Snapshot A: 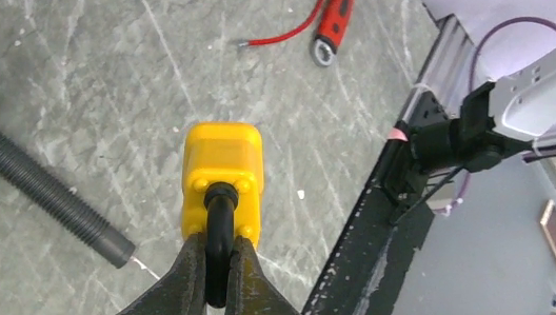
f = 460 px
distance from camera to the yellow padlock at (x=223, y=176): 13.9 centimeters
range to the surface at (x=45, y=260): 32.3 centimeters
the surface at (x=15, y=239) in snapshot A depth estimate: 31.4 centimeters
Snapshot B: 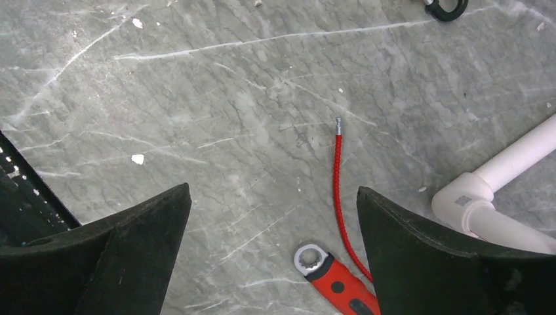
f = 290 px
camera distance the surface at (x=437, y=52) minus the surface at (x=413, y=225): 16.5 centimeters
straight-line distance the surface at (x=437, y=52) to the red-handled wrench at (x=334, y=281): 23.2 centimeters
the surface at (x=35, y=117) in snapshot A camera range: 34.1 centimeters
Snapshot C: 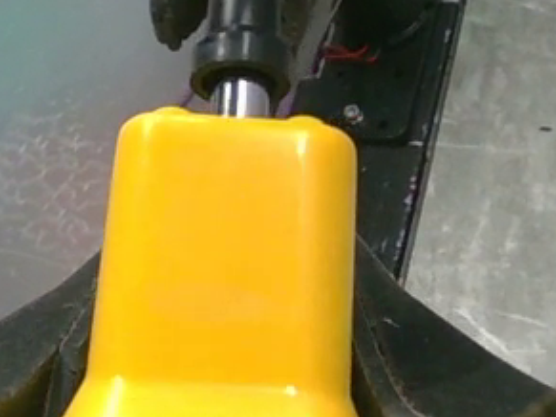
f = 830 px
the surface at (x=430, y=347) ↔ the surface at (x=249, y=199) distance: 2.5 centimeters
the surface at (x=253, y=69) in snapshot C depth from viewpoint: 9.7 centimeters
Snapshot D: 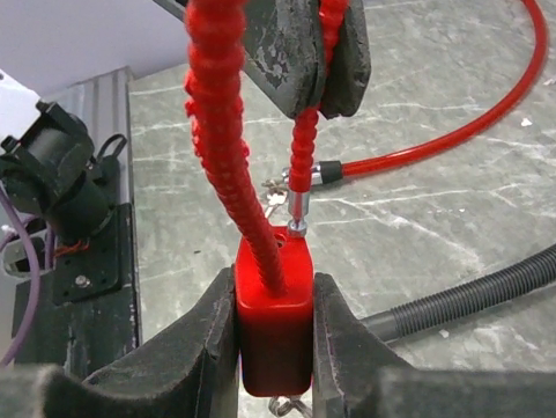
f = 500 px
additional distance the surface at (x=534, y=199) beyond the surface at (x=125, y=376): 38.5 centimeters
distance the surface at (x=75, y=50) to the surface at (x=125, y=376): 75.6 centimeters
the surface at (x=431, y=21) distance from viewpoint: 67.0 centimeters
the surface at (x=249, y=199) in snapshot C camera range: 8.4 centimeters
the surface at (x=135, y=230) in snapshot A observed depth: 37.3 centimeters
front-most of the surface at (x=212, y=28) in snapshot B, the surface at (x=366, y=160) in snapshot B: the surface at (x=212, y=28) in snapshot B
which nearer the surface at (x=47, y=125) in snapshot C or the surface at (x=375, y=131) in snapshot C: the surface at (x=375, y=131) in snapshot C
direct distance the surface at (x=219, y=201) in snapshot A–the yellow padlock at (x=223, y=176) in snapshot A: 0.9 centimeters
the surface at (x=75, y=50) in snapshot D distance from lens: 73.5 centimeters
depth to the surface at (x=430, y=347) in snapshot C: 9.0 centimeters
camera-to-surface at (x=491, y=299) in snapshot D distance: 39.1 centimeters
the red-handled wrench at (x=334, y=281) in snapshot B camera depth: 26.9 centimeters
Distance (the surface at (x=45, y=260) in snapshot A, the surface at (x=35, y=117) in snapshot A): 11.0 centimeters
